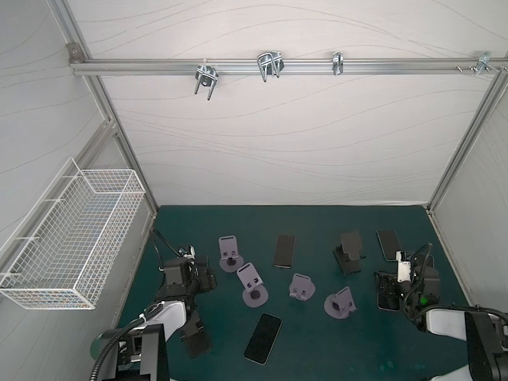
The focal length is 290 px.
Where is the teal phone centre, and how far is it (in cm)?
(258, 349), 88.0 cm
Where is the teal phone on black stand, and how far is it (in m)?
(204, 275), 0.846 m
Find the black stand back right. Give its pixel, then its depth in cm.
(348, 257), 99.2 cm
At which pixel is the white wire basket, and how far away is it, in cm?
(61, 256), 69.2 cm
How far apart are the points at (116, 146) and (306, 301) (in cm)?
83.3
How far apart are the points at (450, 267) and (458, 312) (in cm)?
53.3
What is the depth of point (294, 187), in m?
1.178
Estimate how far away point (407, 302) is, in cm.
76.3
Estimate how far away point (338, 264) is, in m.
1.059
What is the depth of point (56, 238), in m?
0.690
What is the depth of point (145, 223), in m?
1.221
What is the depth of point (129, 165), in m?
1.069
